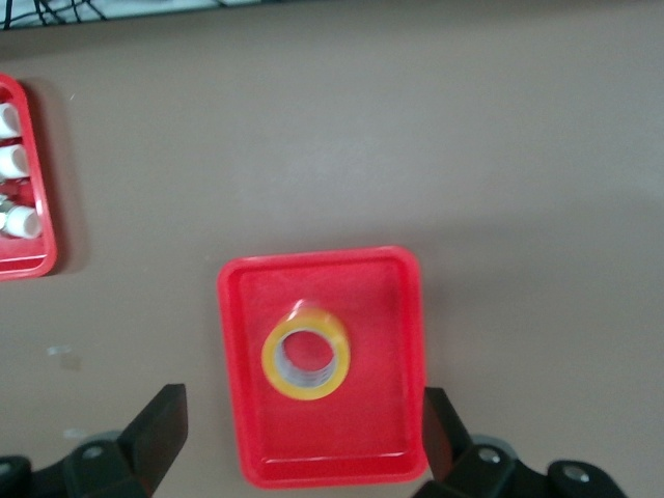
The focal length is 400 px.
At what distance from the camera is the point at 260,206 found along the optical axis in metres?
0.542

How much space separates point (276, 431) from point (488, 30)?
61.3 cm

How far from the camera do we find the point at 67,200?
552 millimetres

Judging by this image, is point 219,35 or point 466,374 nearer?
point 219,35

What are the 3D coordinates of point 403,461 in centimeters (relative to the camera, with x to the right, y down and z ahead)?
(9.8, 30.2, 57.3)

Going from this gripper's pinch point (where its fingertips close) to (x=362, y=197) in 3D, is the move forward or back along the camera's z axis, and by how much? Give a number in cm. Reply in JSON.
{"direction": "forward", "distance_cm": 37.1}

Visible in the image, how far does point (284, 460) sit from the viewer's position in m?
0.589

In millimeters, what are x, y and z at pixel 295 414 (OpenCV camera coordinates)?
(-57, 237, 579)

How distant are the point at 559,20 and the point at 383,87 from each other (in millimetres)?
232

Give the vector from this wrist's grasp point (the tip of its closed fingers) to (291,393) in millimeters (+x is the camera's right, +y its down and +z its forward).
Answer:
(-46, 127, 358)

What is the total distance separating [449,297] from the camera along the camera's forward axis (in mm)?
546

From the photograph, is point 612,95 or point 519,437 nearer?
point 612,95

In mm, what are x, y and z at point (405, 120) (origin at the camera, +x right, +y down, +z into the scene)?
(91, -168, 519)

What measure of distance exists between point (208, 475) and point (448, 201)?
532mm

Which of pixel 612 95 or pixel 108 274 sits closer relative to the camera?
pixel 612 95

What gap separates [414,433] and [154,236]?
18.07 inches

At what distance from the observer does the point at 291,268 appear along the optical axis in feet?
1.798

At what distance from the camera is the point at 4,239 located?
0.557 metres

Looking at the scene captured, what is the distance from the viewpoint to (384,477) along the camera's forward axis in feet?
1.844

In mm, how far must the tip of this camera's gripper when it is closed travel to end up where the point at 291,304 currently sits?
397

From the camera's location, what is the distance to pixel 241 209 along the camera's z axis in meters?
0.544

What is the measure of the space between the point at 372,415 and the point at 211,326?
0.866 ft

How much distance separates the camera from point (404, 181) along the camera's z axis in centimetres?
52.9

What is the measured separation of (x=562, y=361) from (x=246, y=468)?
0.467m

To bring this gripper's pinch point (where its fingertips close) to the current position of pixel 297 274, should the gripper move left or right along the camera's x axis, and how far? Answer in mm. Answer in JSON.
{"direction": "left", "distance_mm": 40}
